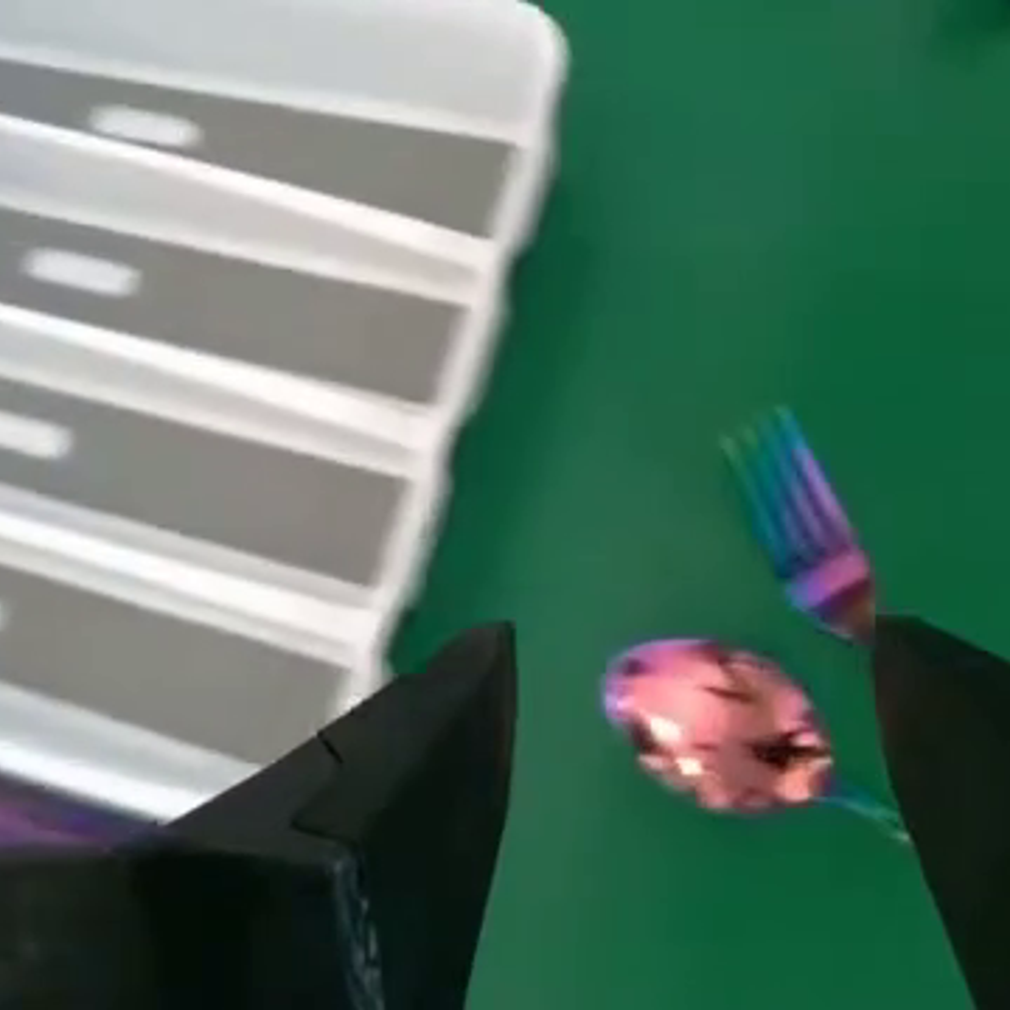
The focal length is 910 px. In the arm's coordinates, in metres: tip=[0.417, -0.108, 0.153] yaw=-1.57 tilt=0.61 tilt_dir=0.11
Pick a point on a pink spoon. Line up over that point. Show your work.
Pink spoon: pixel (719, 725)
Going straight down, the gripper lands at: (696, 719)
Offset right in the image: about 0.007 m
Offset up in the image: about -0.001 m
Image right, in the arm's axes = (cos(yaw), sin(yaw)) = (cos(-1.57), sin(-1.57)) = (0.001, -1.000)
Image up, in the arm's axes = (-sin(yaw), cos(yaw)) = (1.000, 0.001)
Move = offset right * image right + offset up * image up = 0.007 * (0.001, -1.000) + (-0.001) * (1.000, 0.001) = (-0.001, -0.007) m
New position = tip + move = (0.417, -0.108) + (-0.001, -0.007) = (0.416, -0.115) m
Length of the move = sqrt((-0.001)^2 + (-0.007)^2) = 0.007 m
Lined up to begin with (within 0.02 m)? 0.007 < 0.02, so yes
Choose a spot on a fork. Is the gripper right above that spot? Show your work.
Fork: pixel (798, 520)
Going straight down, the gripper lands at: (696, 719)
Offset right in the image: about 0.033 m
Offset up in the image: about 0.059 m
Image right, in the arm's axes = (cos(yaw), sin(yaw)) = (cos(-1.57), sin(-1.57)) = (0.001, -1.000)
Image up, in the arm's axes = (-sin(yaw), cos(yaw)) = (1.000, 0.001)
Move = offset right * image right + offset up * image up = 0.033 * (0.001, -1.000) + 0.059 * (1.000, 0.001) = (0.059, -0.033) m
New position = tip + move = (0.417, -0.108) + (0.059, -0.033) = (0.476, -0.141) m
Length of the move = sqrt(0.059^2 + (-0.033)^2) = 0.068 m
Lined up (within 0.02 m)? 0.068 >= 0.02, so no
